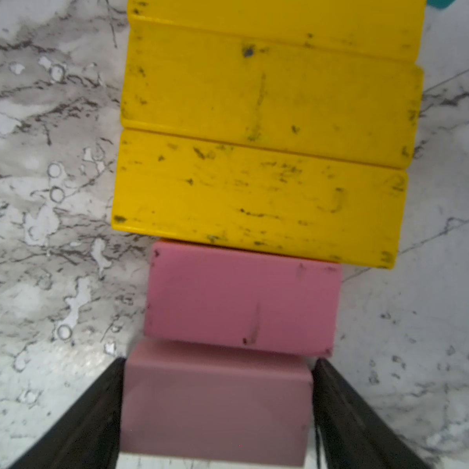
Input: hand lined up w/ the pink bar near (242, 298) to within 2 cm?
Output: no
